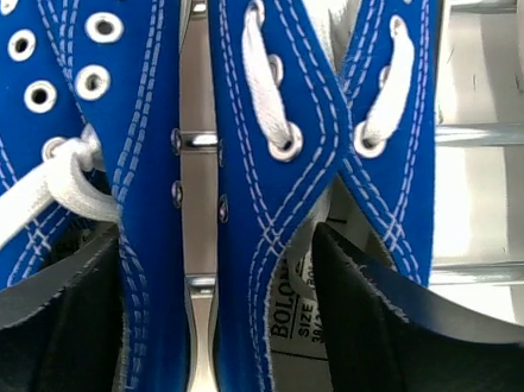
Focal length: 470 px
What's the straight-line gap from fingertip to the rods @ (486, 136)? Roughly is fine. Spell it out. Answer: twelve centimetres
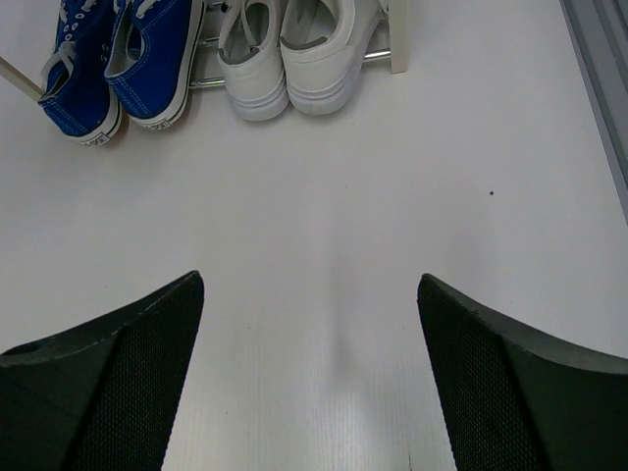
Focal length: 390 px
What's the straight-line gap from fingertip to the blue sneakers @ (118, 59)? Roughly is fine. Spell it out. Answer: thirty-eight centimetres
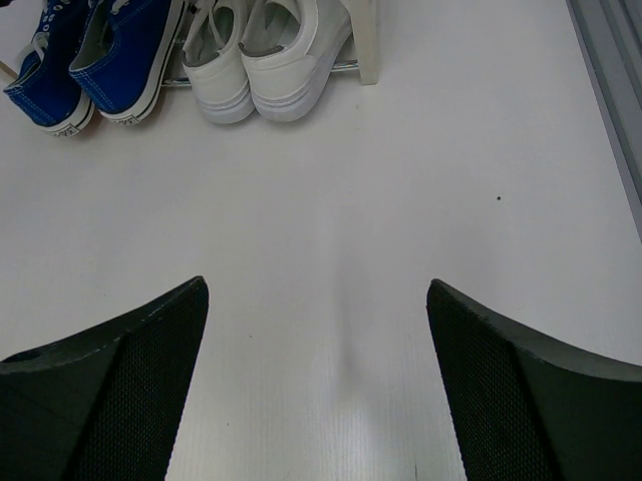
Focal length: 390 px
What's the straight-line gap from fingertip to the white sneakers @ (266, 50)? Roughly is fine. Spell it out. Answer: twenty-eight centimetres
